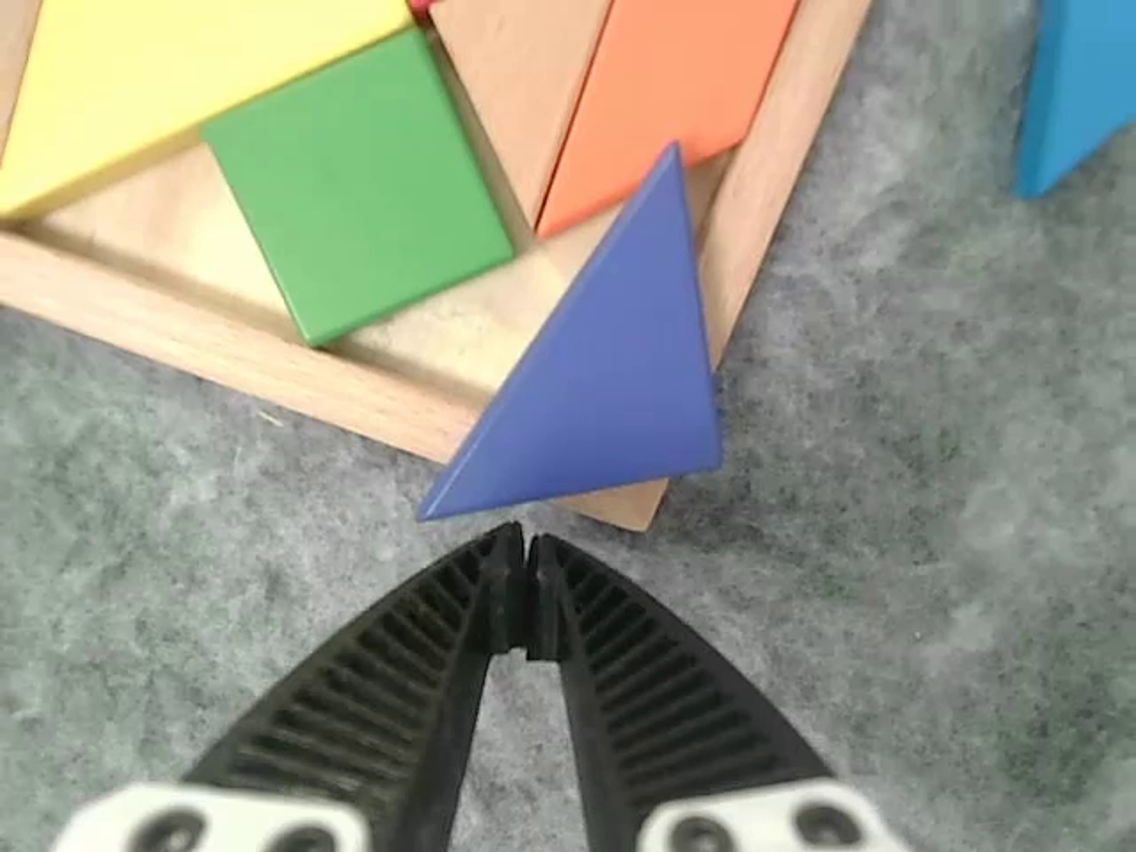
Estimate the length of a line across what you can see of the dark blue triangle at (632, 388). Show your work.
Physical span ≈ 3.2 cm
Opposite edges: (542, 327), (720, 447)
Span in the image = sqrt((720 - 542)^2 + (447 - 327)^2) = 215 px
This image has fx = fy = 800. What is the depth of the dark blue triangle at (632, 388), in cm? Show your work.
Depth = focal length * physical span / span in the image = 800 * 3.2 / 215 = 11.9 cm
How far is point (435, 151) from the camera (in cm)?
12.1
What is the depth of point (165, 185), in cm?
12.9
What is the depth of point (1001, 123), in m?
0.131
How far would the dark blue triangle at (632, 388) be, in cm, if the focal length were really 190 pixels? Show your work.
Depth = focal length * physical span / span in the image = 190 * 3.2 / 215 = 2.8 cm
